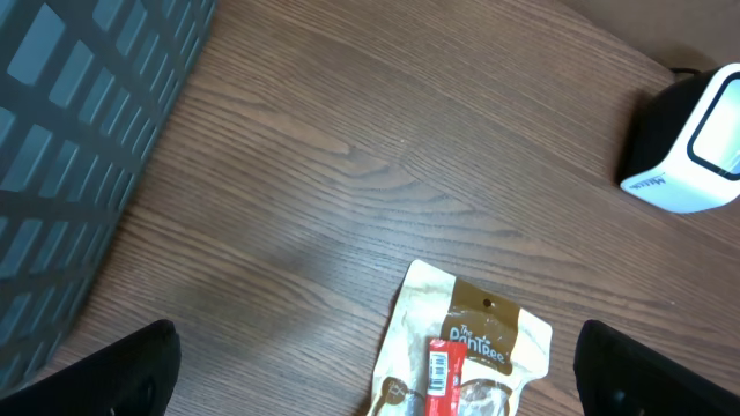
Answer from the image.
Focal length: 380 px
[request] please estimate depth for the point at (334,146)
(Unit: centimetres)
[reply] approximately 33.4 centimetres
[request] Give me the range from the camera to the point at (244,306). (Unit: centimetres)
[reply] approximately 30.5 centimetres
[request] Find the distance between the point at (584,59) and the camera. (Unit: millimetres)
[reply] approximately 404 millimetres
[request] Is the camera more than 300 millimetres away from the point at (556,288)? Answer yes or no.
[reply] yes
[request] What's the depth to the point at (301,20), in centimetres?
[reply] approximately 33.9 centimetres
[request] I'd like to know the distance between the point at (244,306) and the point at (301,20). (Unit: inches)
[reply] approximately 10.1 inches
